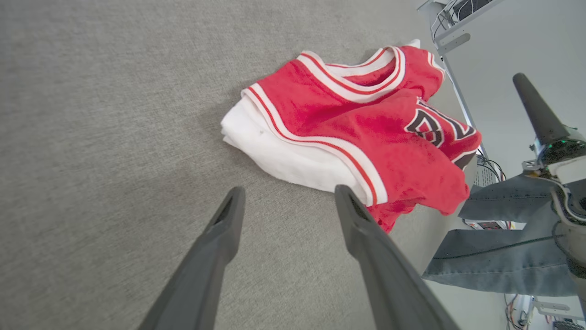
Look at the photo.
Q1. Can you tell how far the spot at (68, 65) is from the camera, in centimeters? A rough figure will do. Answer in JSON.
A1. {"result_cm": 13}

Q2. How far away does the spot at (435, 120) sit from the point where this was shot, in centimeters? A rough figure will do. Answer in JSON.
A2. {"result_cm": 21}

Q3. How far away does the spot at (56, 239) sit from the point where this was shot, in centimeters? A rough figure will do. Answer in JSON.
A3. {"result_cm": 11}

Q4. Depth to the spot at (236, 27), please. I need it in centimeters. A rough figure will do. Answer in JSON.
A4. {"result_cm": 19}

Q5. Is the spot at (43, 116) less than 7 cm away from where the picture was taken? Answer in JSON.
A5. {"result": false}

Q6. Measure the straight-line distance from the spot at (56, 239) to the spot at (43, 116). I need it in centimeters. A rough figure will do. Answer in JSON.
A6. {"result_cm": 7}

